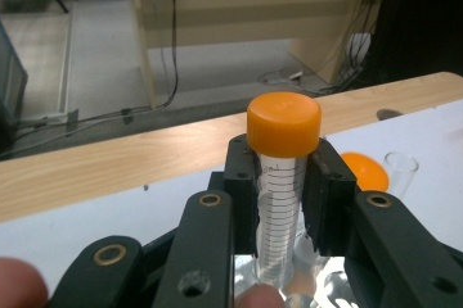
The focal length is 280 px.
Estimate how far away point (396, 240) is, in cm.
5.9
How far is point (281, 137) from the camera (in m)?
0.08
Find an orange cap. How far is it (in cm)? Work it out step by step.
Position in the image: (277, 105)
Edges: (247, 125), (319, 125)
Size in pixels = 319 − 247 = 72 px
True size ≈ 2.2 cm
Depth = focal length × true size / size in pixels = 280 × 2.2 / 72 = 8.6 cm
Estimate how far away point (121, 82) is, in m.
1.72
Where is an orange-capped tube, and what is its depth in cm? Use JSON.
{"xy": [283, 121], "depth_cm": 8.2}
